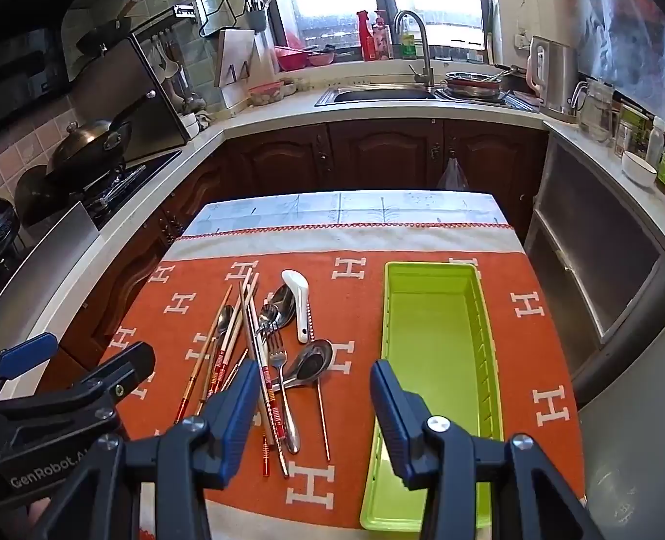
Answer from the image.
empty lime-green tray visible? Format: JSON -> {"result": true}
